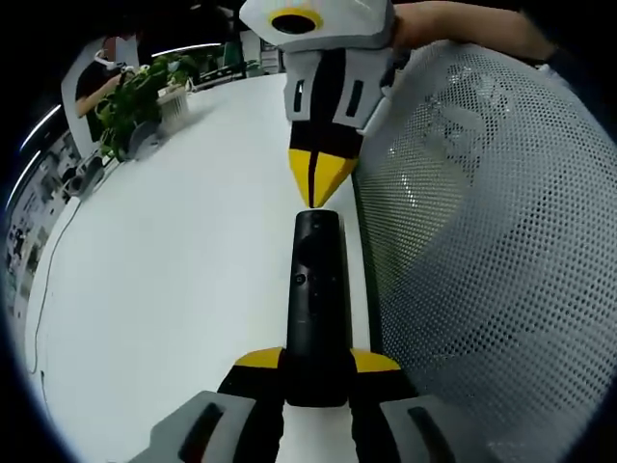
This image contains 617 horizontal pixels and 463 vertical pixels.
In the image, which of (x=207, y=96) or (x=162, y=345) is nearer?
(x=162, y=345)

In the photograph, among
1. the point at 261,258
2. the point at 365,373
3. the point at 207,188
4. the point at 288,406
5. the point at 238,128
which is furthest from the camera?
the point at 238,128

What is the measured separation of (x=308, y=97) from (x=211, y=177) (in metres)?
0.187

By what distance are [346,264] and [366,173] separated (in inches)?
4.70

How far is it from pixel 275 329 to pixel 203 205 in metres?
0.163

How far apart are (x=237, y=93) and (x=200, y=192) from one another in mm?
692

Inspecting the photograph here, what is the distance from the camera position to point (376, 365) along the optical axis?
81 millimetres

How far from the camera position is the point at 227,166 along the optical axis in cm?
24.9

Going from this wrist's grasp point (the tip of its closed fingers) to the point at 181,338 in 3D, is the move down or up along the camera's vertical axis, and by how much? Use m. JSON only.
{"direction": "down", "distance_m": 0.021}

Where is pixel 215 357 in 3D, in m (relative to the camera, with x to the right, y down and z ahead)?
(-0.075, 0.079, 0.118)

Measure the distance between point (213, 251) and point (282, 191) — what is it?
0.096m

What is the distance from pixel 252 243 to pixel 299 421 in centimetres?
14.7

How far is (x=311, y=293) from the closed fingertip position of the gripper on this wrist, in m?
0.022

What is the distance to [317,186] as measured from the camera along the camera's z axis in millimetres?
141

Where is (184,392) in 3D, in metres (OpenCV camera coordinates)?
(-0.101, 0.108, 0.098)

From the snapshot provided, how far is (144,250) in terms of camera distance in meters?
0.170

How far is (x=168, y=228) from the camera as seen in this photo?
0.187 meters

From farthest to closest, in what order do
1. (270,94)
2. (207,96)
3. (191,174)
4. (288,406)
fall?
1. (207,96)
2. (270,94)
3. (191,174)
4. (288,406)

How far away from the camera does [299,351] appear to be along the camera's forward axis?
109mm

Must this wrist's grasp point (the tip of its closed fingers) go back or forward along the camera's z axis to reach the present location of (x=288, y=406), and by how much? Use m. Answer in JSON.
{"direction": "back", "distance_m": 0.023}

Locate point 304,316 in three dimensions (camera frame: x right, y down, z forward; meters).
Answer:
(-0.010, 0.042, 0.121)

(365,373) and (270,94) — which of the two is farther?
(270,94)

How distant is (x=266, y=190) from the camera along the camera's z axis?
0.704 feet

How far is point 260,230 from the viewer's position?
0.600ft

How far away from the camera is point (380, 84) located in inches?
3.49

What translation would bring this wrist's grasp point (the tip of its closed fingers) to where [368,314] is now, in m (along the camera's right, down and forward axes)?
(0.038, -0.002, 0.014)

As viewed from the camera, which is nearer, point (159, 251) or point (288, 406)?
point (288, 406)
